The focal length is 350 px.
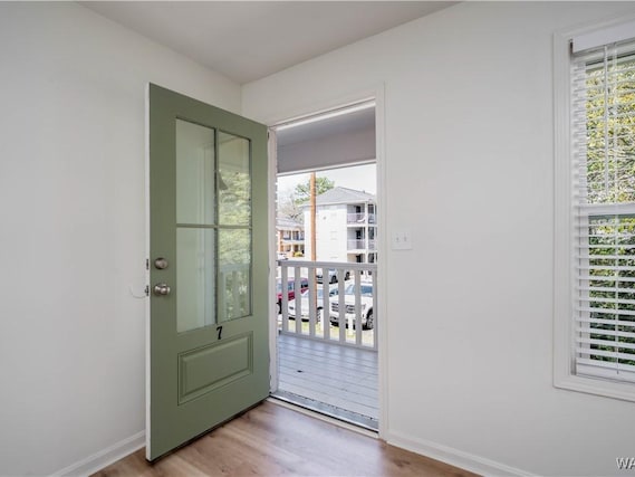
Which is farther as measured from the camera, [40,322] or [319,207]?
[319,207]

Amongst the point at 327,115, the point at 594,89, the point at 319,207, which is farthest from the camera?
the point at 319,207

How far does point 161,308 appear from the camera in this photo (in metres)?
1.87

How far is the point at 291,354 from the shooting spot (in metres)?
3.67

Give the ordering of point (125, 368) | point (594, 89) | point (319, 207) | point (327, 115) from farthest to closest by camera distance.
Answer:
point (319, 207), point (327, 115), point (125, 368), point (594, 89)

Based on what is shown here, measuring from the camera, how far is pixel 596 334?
5.27 ft

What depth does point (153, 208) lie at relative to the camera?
6.05 ft

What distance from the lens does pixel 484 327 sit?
5.86ft

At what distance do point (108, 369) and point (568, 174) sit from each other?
8.26ft

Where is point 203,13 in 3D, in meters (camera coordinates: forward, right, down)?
(1.85, -0.61, -1.20)

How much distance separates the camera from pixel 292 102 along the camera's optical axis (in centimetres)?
246

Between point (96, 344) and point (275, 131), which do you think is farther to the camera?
point (275, 131)

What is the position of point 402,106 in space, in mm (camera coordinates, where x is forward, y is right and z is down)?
(2025, 493, -767)

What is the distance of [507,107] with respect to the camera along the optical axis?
173cm

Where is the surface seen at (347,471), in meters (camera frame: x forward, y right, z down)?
(1.79, 0.15, 1.20)

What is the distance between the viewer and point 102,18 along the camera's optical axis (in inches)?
73.2

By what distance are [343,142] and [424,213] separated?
2.34m

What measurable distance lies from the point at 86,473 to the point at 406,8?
2961 millimetres

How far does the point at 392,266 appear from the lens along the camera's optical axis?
205 cm

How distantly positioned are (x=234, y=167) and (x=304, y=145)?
7.03ft

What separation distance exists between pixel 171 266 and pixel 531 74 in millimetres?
2078

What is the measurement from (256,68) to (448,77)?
133cm
